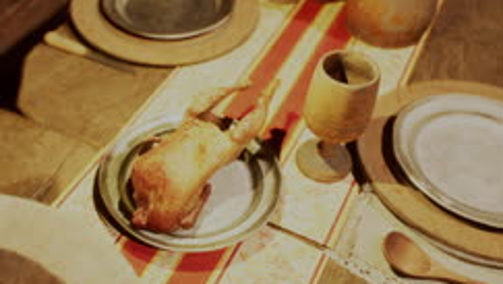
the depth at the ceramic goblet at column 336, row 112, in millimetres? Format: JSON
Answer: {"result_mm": 714}
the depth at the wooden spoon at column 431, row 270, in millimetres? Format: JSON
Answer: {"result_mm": 687}
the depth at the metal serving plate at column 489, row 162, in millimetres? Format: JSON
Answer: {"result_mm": 799}
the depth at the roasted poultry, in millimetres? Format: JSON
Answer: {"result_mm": 668}
